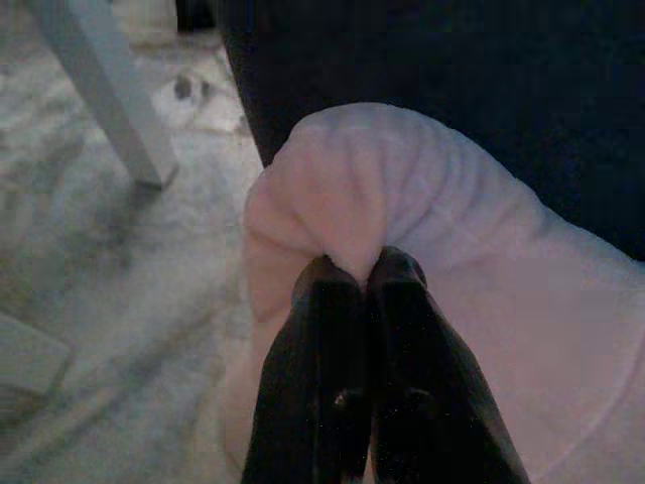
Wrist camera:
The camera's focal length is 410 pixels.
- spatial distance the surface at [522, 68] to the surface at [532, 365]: 8.8 cm
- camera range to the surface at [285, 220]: 9.8 cm
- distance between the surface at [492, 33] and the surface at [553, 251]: 6.7 cm
